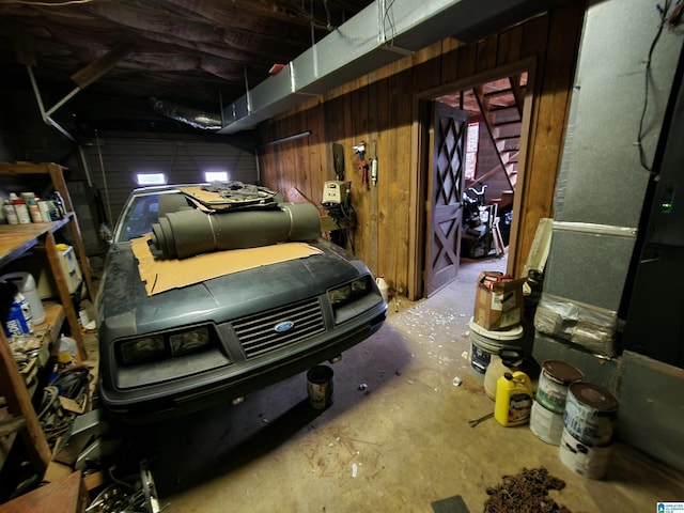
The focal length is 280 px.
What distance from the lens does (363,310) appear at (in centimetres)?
186

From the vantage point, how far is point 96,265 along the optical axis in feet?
17.3

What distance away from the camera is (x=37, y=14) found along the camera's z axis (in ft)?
8.82

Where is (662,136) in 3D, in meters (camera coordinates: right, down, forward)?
(1.56, -0.59, 1.37)

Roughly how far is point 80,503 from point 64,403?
3.59 ft

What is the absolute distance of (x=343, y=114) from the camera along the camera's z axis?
154 inches

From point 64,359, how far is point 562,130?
418cm

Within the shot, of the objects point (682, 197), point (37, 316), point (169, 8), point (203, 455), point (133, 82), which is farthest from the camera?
point (133, 82)

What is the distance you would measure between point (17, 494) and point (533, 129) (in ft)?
12.6

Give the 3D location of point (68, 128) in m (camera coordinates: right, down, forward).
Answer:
(-4.74, -2.22, 4.86)

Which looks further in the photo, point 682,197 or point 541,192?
point 541,192

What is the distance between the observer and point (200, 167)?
6469mm

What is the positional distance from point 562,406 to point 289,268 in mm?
1802

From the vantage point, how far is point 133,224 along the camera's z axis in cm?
259

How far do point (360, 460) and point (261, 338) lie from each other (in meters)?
0.90

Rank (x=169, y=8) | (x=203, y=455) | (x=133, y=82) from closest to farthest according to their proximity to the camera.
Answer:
(x=203, y=455) < (x=169, y=8) < (x=133, y=82)

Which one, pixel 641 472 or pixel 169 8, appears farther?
pixel 169 8

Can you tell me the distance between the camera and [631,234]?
1.49m

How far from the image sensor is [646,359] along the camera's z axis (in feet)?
4.93

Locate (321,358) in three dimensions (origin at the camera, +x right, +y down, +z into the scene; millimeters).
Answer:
(-122, 596, 1636)

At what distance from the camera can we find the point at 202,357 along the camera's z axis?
1.41 m

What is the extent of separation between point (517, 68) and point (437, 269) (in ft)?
7.57

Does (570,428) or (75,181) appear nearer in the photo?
(570,428)
